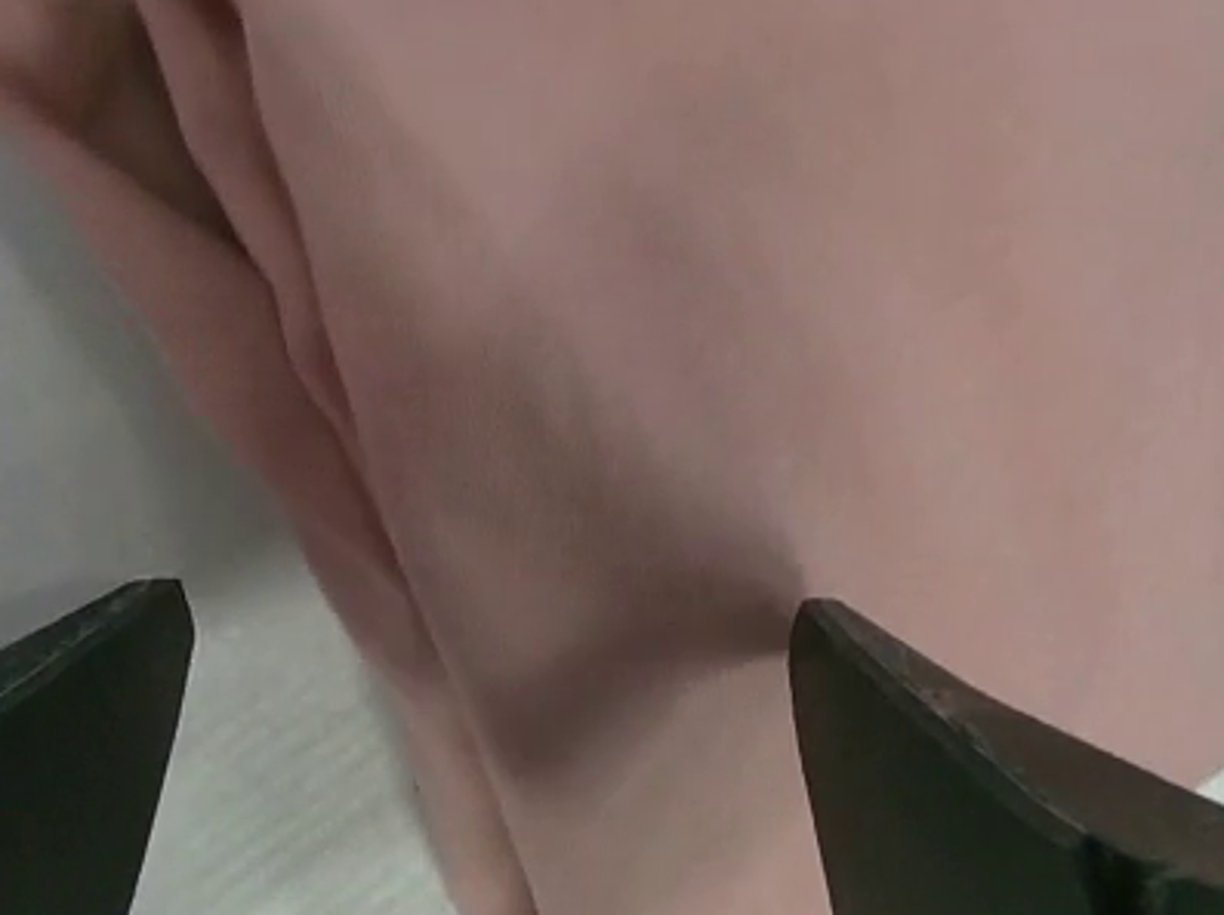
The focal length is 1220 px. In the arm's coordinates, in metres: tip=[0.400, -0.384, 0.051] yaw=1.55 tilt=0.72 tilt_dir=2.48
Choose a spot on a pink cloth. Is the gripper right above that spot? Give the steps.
Pink cloth: at (904, 170)
Spot straight below the gripper: (483, 618)
Gap right in the image ≈ 0.061 m
Gap up in the image ≈ 0.052 m
Image right, in the arm's axes = (cos(yaw), sin(yaw)) = (cos(1.55), sin(1.55)) = (0.021, 1.000)
Image up, in the arm's axes = (-sin(yaw), cos(yaw)) = (-1.000, 0.021)
Move = gap right × image right + gap up × image up = 0.061 × (0.021, 1.000) + 0.052 × (-1.000, 0.021) = (-0.051, 0.062) m
New position = tip + move = (0.400, -0.384) + (-0.051, 0.062) = (0.349, -0.322) m
Length of the move = √((-0.051)² + 0.062²) = 0.080 m
Lined up (within 0.02 m)? 0.080 ≥ 0.02, so no
